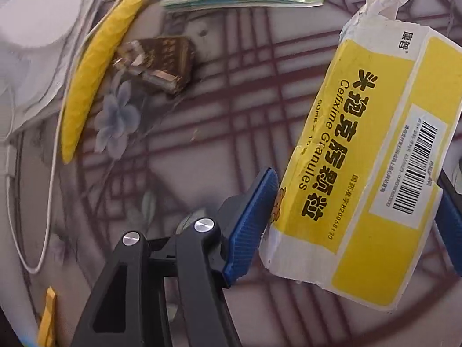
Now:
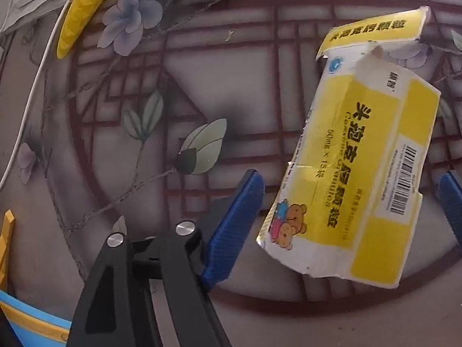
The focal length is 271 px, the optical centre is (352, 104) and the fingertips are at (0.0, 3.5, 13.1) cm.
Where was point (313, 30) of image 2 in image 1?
[263, 117]
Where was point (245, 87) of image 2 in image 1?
[214, 179]
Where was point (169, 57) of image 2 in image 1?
[152, 159]
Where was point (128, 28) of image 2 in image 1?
[115, 134]
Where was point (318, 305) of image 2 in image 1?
out of view
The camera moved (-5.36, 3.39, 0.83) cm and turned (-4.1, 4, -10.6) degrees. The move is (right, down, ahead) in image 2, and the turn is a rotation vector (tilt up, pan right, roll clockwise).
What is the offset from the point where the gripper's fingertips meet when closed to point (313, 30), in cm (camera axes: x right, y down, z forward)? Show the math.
In image 1: (263, 117)
Lens distortion: small
With the camera's turn undone = (263, 117) rotated by (4.1, -4, 10.6) degrees = (242, 79)
Disparity in x = 242 − 313 = -71 px
Pixels from centre = 242 − 352 = -110 px
Depth = (focal length × move right − pixels from centre × move ahead) ÷ disparity = (271 × (-5.36) − (-110) × 0.83) ÷ (-71) = (-1452.56 − (-91.3)) ÷ (-71) = -1361.26 ÷ (-71) = 19.2 cm
Right of the camera ≈ -2.9 cm
Down from the camera ≈ -5.4 cm
From the fingertips = (right, down, depth) − fingertips = (-2.9, -5.4, 19.2) − (0.0, 3.5, 13.1) = (-2.9, -8.9, 6.1) cm
Between the fingers? no
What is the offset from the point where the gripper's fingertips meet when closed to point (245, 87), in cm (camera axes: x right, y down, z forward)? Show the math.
In image 1: (214, 179)
Lens distortion: too large to triangulate
Depth by eye ≈ 16.3 cm
Right of the camera ≈ -6.8 cm
Down from the camera ≈ -1.1 cm
From the fingertips = (right, down, depth) − fingertips = (-6.8, -1.1, 16.3) − (0.0, 3.5, 13.1) = (-6.8, -4.6, 3.2) cm
Between the fingers? no
